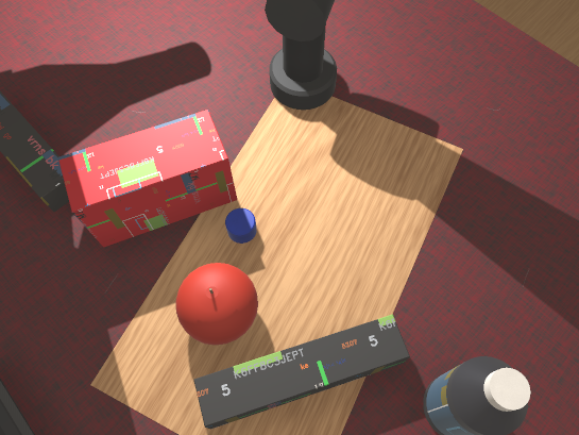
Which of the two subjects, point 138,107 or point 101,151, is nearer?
point 101,151

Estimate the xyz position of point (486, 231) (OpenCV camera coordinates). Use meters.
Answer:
(0.226, 0.016, 0.591)

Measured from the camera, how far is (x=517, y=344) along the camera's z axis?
53.6cm

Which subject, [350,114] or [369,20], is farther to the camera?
[369,20]

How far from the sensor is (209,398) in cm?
47.9

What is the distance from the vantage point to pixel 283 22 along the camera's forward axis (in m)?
0.55

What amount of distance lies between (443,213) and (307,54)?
9.52 inches

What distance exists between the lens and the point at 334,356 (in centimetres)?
49.3

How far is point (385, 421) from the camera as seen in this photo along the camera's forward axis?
19.89 inches

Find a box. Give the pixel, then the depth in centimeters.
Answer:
(149, 179), 51.7 centimeters

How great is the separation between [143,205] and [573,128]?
1.747 ft

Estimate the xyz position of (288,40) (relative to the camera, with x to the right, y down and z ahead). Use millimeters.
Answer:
(-1, -199, 587)

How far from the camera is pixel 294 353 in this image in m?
0.49

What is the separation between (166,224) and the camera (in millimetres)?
596

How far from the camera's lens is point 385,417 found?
1.663 ft

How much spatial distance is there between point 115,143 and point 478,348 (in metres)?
0.43

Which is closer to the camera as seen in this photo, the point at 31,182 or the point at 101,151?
the point at 101,151

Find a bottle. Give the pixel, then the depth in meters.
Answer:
(477, 400), 0.397 meters

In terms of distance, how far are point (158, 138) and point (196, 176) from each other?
0.06 m
